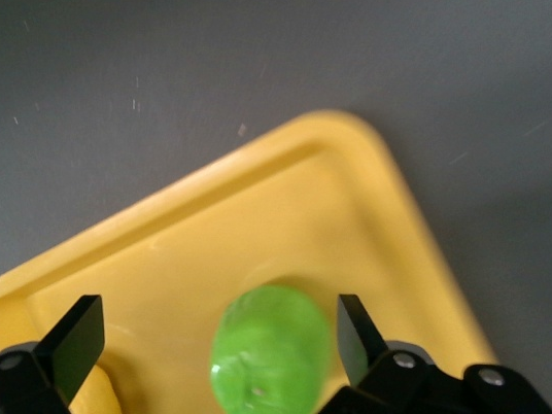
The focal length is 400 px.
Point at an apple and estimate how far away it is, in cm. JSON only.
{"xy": [269, 346], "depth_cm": 20.0}
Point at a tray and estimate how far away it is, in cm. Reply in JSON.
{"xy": [216, 218], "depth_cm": 27.3}
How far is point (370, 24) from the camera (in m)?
0.244
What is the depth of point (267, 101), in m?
0.262
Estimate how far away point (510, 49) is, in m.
0.229
